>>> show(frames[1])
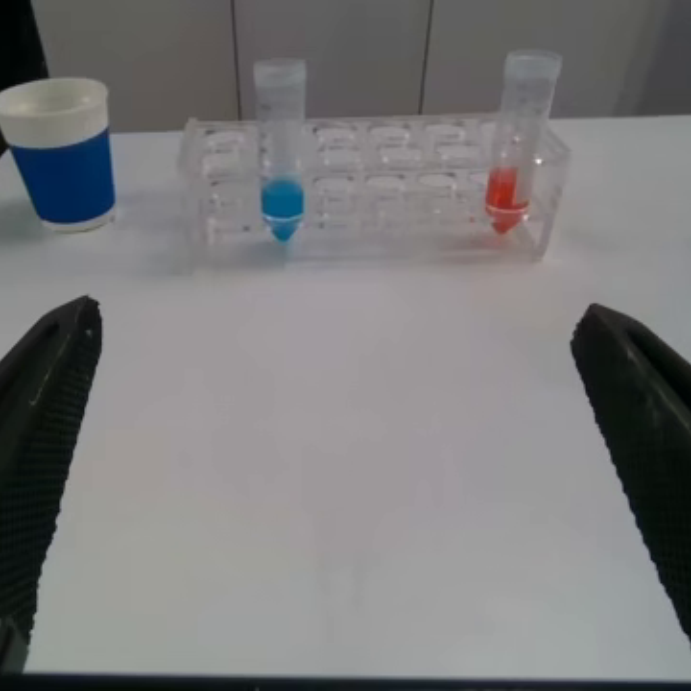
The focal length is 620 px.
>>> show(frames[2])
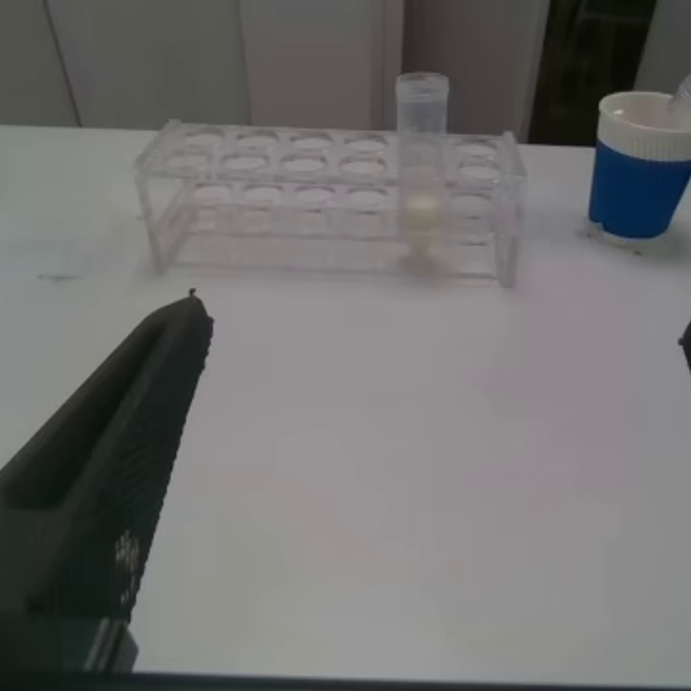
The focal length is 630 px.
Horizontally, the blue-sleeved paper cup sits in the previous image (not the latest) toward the left.
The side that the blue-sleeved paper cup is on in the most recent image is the right.
